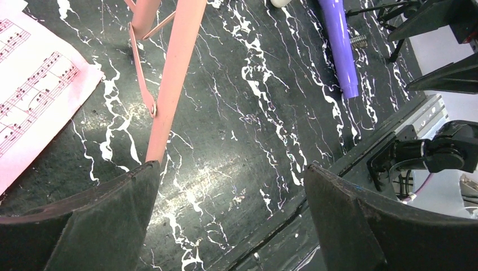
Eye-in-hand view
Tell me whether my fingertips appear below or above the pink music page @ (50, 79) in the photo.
Below.

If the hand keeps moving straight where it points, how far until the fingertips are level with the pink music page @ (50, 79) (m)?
Approx. 0.114 metres.

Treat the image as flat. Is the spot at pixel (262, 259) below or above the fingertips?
Below.

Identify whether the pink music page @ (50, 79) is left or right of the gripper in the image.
Left.

